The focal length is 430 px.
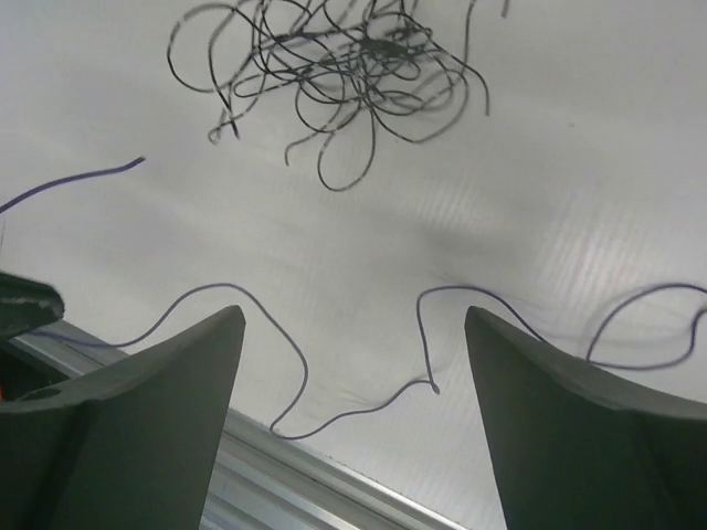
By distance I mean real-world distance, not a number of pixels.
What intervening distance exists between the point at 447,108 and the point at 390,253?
99 mm

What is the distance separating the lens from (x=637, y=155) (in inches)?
9.65

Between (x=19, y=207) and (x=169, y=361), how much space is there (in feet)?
1.293

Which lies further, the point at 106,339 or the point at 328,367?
the point at 106,339

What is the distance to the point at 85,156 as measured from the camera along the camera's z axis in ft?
1.161

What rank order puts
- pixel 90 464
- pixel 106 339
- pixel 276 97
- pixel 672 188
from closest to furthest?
pixel 90 464 < pixel 672 188 < pixel 276 97 < pixel 106 339

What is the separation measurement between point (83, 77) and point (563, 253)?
386 millimetres

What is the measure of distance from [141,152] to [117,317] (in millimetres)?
139

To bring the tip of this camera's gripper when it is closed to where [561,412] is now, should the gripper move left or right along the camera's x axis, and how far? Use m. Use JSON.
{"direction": "right", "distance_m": 0.040}

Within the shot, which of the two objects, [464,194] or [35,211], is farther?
[35,211]

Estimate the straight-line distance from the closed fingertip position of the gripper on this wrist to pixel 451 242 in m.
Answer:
0.146

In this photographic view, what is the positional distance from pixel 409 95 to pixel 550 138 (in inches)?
3.58

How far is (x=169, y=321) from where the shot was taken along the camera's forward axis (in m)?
0.346

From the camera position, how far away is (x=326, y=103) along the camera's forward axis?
293mm

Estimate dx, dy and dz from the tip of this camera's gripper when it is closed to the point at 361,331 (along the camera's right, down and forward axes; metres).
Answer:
(0.005, 0.030, 0.151)

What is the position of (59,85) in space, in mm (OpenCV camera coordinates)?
(-247, -146, 354)

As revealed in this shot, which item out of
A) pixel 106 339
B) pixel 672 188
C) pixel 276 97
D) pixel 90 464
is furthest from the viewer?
pixel 106 339

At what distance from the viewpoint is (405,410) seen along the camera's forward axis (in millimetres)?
297

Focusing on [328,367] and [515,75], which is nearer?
[515,75]

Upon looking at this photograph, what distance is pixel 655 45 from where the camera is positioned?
23.9 cm

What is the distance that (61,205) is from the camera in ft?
1.201

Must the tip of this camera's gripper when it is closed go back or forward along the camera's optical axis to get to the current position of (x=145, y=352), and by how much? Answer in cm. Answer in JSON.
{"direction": "back", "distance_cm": 5.1}

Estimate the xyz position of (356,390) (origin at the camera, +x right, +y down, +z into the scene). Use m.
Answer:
(0.000, 0.090, 0.305)

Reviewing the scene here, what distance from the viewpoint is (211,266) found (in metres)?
0.329

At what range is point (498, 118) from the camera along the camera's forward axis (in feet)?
0.866

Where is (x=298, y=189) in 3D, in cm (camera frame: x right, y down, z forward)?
(-4.1, -5.2, 30.4)

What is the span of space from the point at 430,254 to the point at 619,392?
20.9cm
